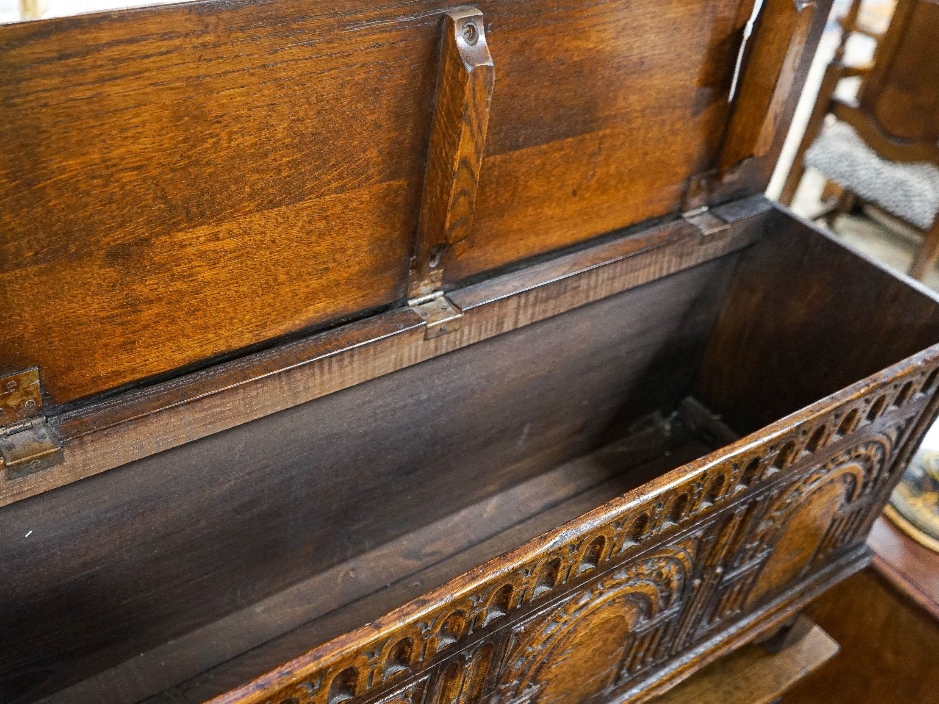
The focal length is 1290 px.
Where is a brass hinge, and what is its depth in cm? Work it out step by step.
Location: (21, 423)
Edge pixels: (4, 375), (36, 470)
Size in pixels = sqrt((36 - 4)**2 + (470 - 375)**2) = 100 px
Physical size ~ 6.5 cm
Distance from the camera = focal length * physical size / size in pixels = 1290 * 6.5 / 100 = 83.8 cm
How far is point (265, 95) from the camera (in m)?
0.83
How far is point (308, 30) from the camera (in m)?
0.82
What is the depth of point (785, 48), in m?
1.04
